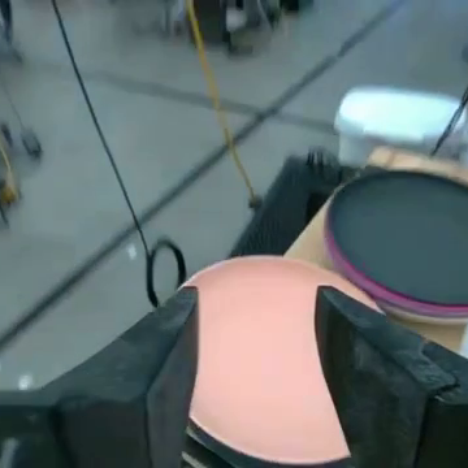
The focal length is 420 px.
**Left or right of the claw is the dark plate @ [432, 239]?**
right

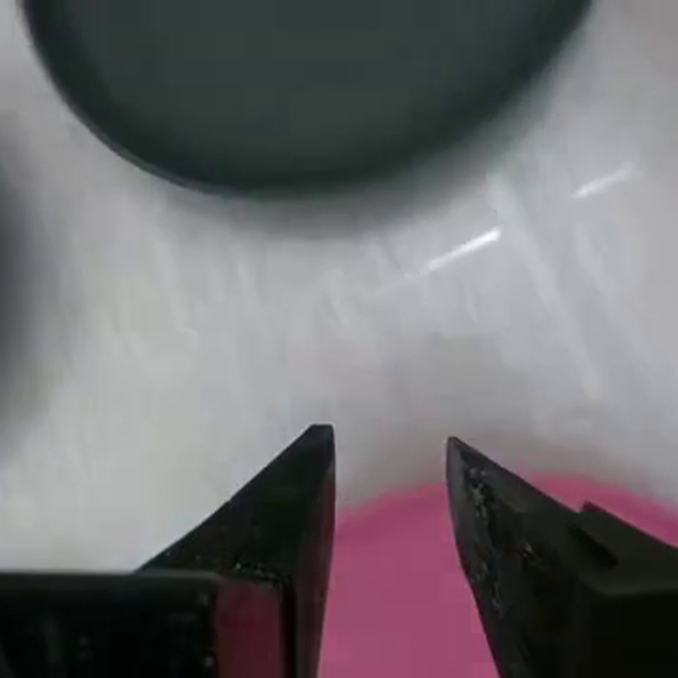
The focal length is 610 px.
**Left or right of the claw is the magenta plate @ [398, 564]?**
right

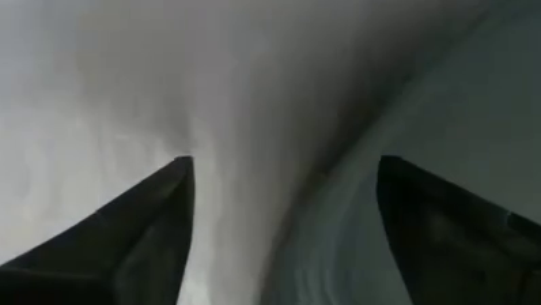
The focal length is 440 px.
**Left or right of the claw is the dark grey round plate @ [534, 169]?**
right

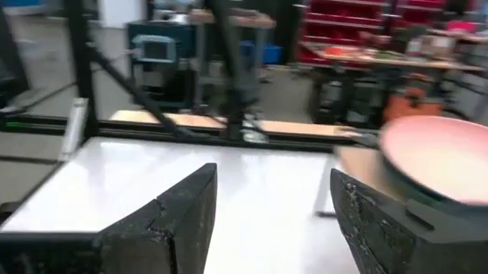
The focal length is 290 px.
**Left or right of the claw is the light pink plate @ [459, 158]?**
right

